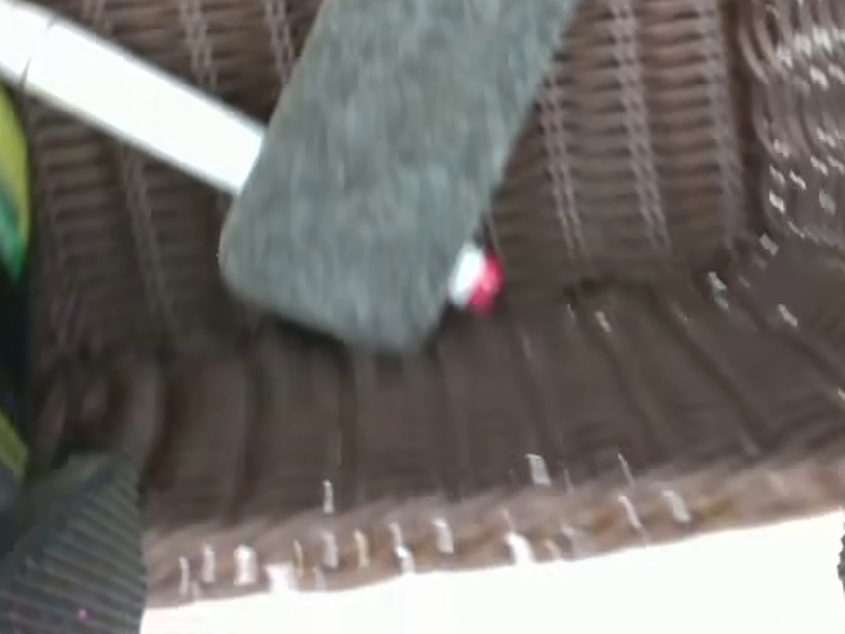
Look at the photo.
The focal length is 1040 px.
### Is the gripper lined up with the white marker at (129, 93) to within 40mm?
no

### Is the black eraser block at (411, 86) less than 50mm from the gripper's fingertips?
no

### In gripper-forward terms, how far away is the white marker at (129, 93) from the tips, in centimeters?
Approx. 12cm.

